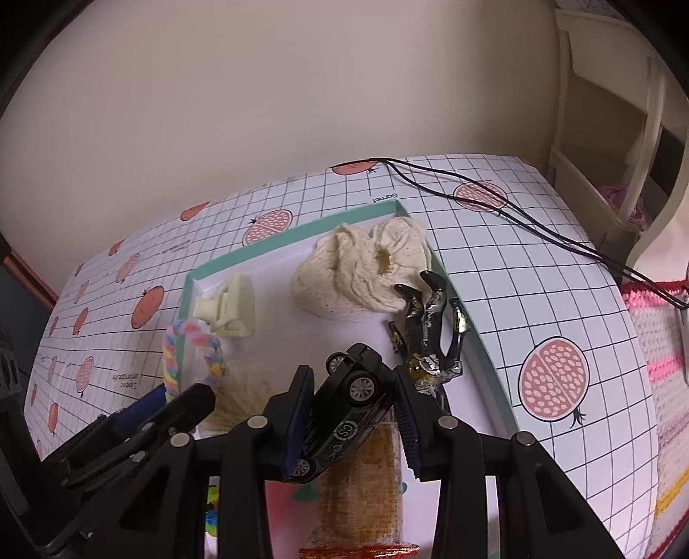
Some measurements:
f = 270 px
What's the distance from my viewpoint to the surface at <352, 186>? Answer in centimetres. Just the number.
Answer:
31.7
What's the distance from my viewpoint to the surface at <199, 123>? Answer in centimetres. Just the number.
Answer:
30.7
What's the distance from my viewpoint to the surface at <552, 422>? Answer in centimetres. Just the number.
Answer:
13.0
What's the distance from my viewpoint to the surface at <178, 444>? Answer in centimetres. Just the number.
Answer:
6.1
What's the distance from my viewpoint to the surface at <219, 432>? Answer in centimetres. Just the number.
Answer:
15.0
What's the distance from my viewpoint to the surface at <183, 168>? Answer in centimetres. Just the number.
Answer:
36.1
